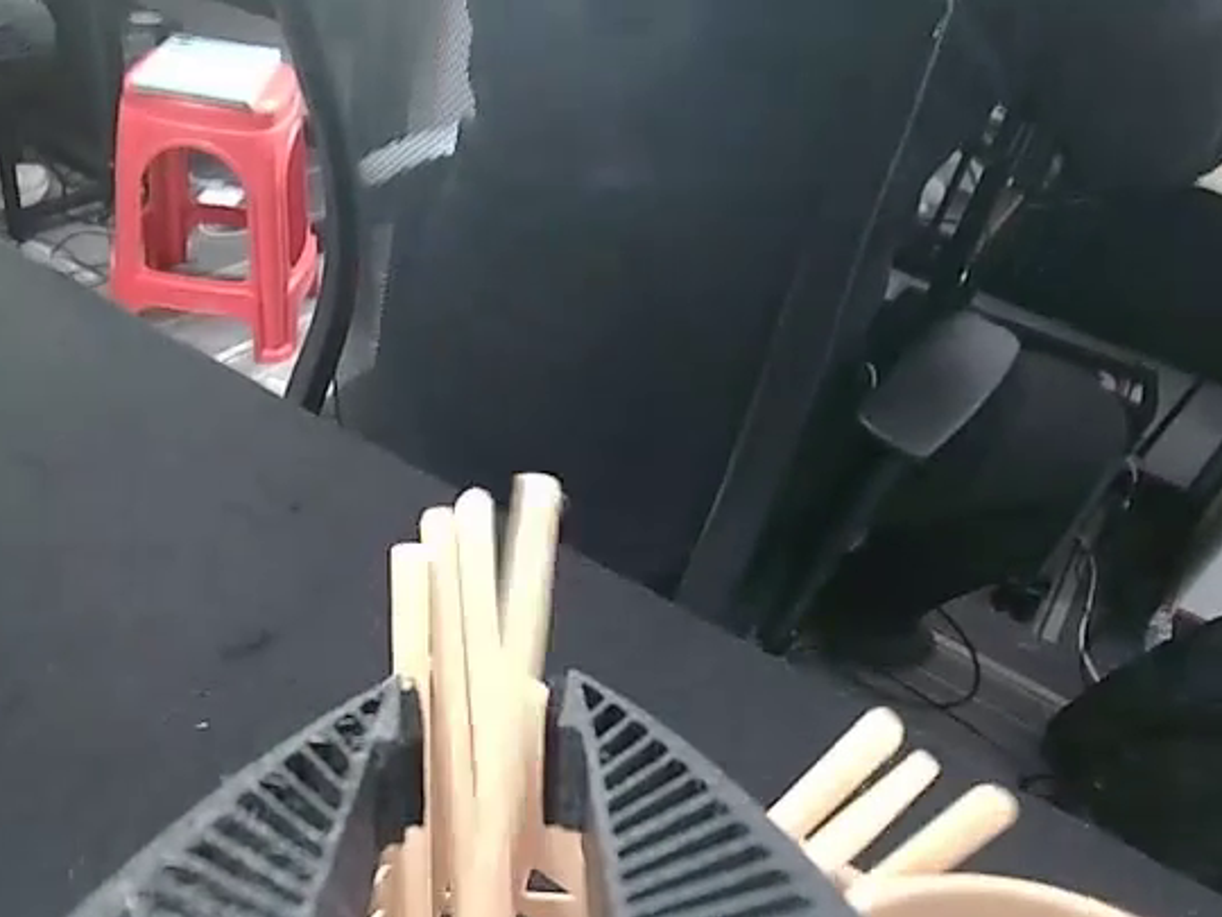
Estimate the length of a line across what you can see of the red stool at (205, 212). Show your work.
Real size: about 28.2 cm
Edges: (116, 212), (306, 212)
Apparent size = 306 - 116 = 190 px
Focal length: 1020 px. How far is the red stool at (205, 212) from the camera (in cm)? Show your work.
Depth = focal length * real size / apparent size = 1020 * 28.2 / 190 = 151.4 cm
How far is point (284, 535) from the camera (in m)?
0.398
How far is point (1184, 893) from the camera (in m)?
0.332
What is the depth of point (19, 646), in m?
0.345
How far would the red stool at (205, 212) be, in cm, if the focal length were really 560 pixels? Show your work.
Depth = focal length * real size / apparent size = 560 * 28.2 / 190 = 83.1 cm
